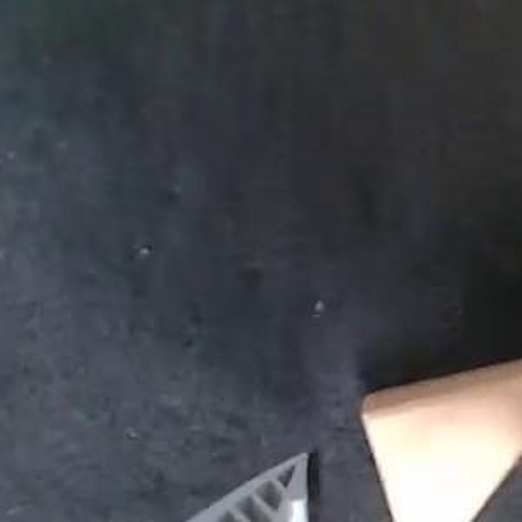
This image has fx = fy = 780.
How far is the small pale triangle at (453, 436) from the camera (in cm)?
12.3
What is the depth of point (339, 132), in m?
0.11
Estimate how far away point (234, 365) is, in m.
0.13
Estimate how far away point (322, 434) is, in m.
0.13
